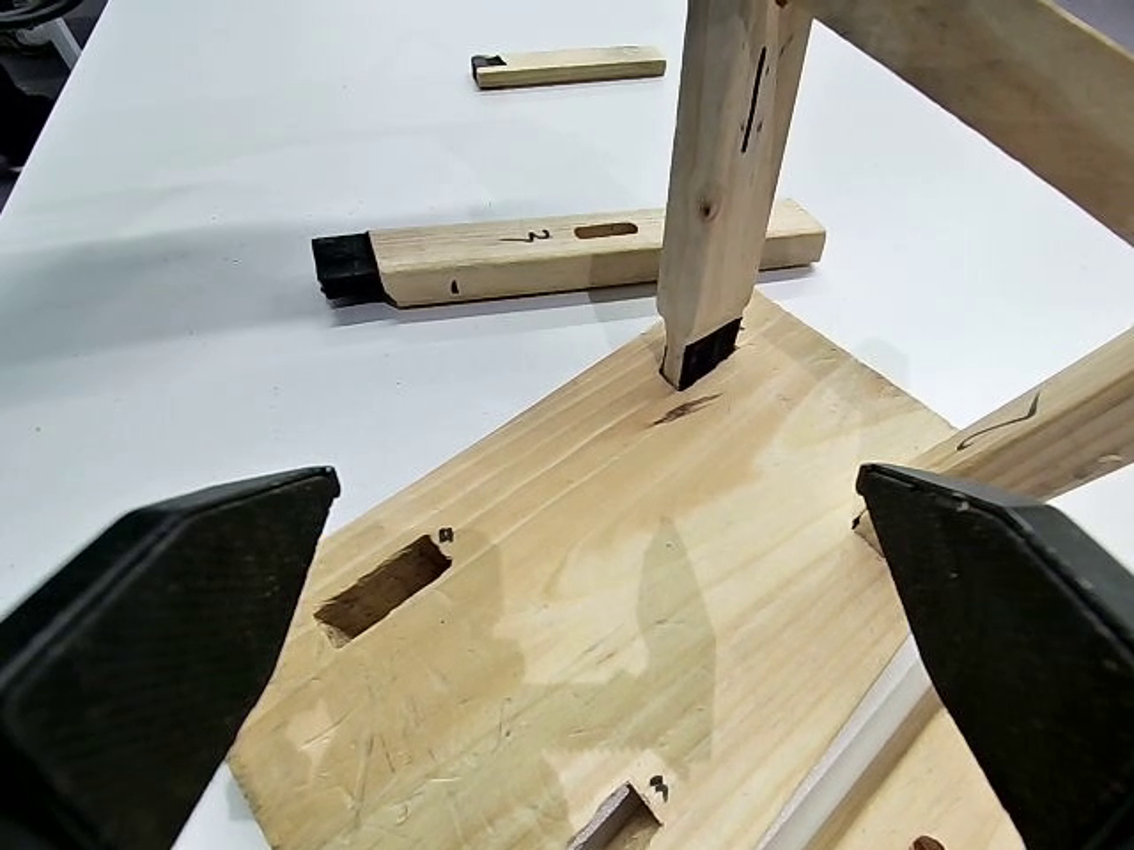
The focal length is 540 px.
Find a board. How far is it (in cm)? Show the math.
Location: (709, 565)
Edges: (404, 491), (807, 773)
Size in pixels = sqrt((807 - 404)^2 + (773 - 491)^2) = 492 px
Actual size ≈ 14.4 cm
Depth = focal length * actual size / size in pixels = 540 * 14.4 / 492 = 15.8 cm
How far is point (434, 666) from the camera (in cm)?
14.7
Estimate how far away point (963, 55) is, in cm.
10.4
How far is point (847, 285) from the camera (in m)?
0.286
